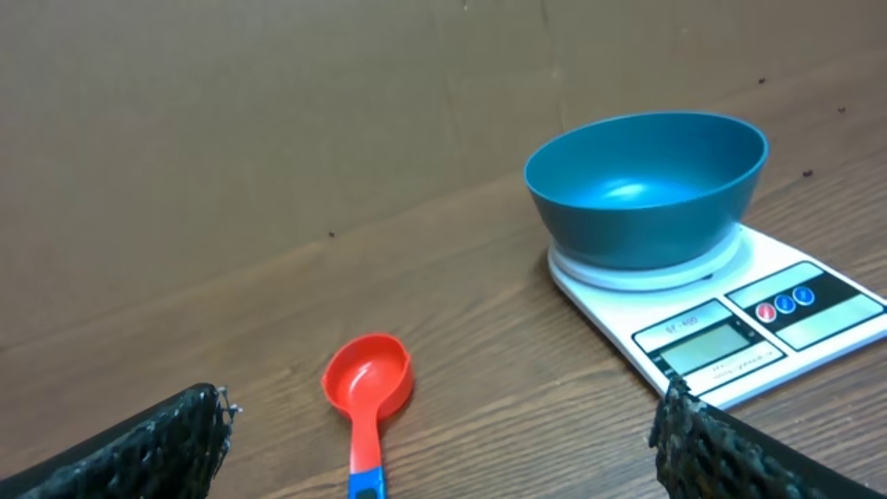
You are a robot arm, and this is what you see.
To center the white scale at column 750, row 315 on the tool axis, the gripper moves 19.7 cm right and 9.2 cm down.
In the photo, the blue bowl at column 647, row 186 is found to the right of the gripper.
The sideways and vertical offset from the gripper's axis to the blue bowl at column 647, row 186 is 18.3 cm right and 5.4 cm down.
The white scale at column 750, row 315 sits 27.6 cm from the gripper's fingertips.
